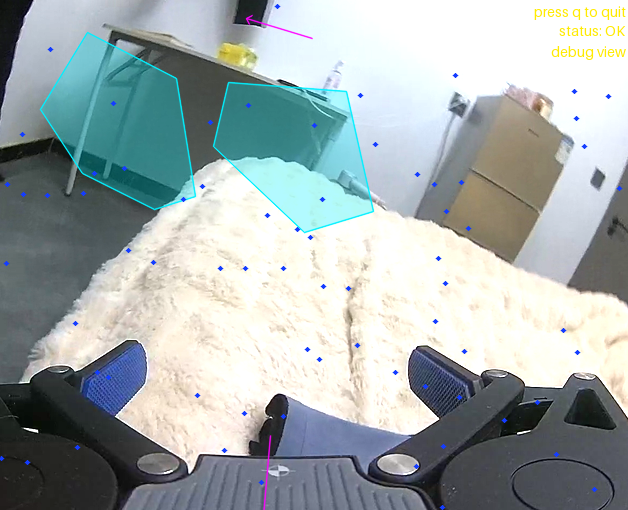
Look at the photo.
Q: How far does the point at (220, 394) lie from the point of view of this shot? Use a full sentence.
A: Relative to the camera, the point at (220, 394) sits at a depth of 0.25 m.
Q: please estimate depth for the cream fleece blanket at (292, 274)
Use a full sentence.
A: The range from the camera to the cream fleece blanket at (292, 274) is 0.47 m.
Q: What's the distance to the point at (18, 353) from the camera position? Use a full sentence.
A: The distance from the camera to the point at (18, 353) is 0.70 m.
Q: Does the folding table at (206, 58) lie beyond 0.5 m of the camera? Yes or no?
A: yes
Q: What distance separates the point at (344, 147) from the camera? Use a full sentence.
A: The picture puts the point at (344, 147) at a depth of 1.71 m.
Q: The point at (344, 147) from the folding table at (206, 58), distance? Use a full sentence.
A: Measured point to point, the point at (344, 147) and the folding table at (206, 58) are 0.72 m apart.
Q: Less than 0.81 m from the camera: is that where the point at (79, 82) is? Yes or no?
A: no
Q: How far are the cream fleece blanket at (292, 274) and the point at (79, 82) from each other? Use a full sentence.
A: Taking depth into account, the cream fleece blanket at (292, 274) and the point at (79, 82) are 1.73 m apart.
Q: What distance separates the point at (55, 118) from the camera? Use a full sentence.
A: The camera sees the point at (55, 118) at a depth of 1.60 m.
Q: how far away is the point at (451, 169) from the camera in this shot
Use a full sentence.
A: From the look of it, the point at (451, 169) is 1.58 m from the camera.
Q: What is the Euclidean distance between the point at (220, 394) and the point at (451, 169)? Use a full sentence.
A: distance from the point at (220, 394) to the point at (451, 169) is roughly 1.53 m
